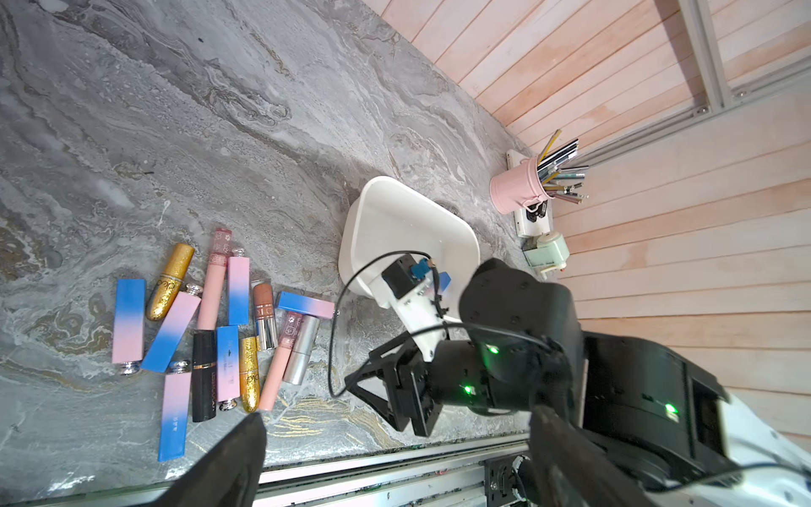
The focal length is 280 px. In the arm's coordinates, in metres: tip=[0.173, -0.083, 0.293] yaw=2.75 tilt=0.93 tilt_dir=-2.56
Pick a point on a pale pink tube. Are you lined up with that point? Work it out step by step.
Pale pink tube: at (294, 317)
Spot straight below the gripper: (248, 366)
Offset right in the image ~ 0.045 m
Offset up in the image ~ 0.049 m
Image right, in the arm's axes = (cos(yaw), sin(yaw)) = (cos(2.75), sin(2.75)) = (-0.924, 0.382)
Image up, in the arm's axes = (-sin(yaw), cos(yaw)) = (-0.382, -0.924)
Move = offset right * image right + offset up * image up = 0.045 * (-0.924, 0.382) + 0.049 * (-0.382, -0.924) = (-0.060, -0.028) m
New position = tip + move = (0.173, -0.083) + (-0.060, -0.028) = (0.113, -0.111) m
Distance to move = sqrt((-0.060)**2 + (-0.028)**2) = 0.066 m
Lined up (within 0.02 m)? 0.066 >= 0.02, so no
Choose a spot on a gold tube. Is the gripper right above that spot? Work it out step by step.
Gold tube: at (167, 287)
Spot straight below the gripper: (248, 366)
Offset right in the image ~ -0.079 m
Offset up in the image ~ 0.070 m
Image right, in the arm's axes = (cos(yaw), sin(yaw)) = (cos(2.75), sin(2.75)) = (-0.924, 0.382)
Image up, in the arm's axes = (-sin(yaw), cos(yaw)) = (-0.382, -0.924)
Move = offset right * image right + offset up * image up = -0.079 * (-0.924, 0.382) + 0.070 * (-0.382, -0.924) = (0.046, -0.095) m
New position = tip + move = (0.173, -0.083) + (0.046, -0.095) = (0.219, -0.178) m
Distance to move = sqrt(0.046**2 + (-0.095)**2) = 0.106 m
Lined up (within 0.02 m)? 0.106 >= 0.02, so no
